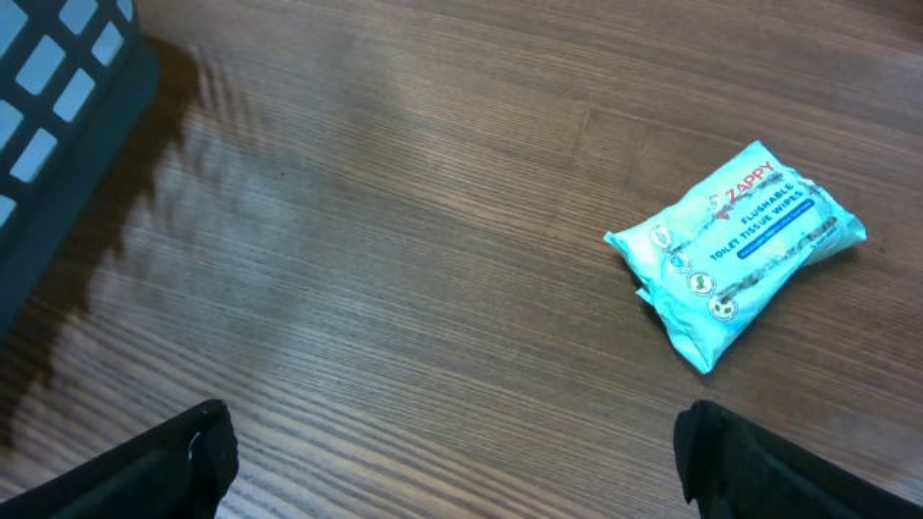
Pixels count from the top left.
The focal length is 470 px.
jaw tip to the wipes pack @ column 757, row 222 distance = 22.0 centimetres
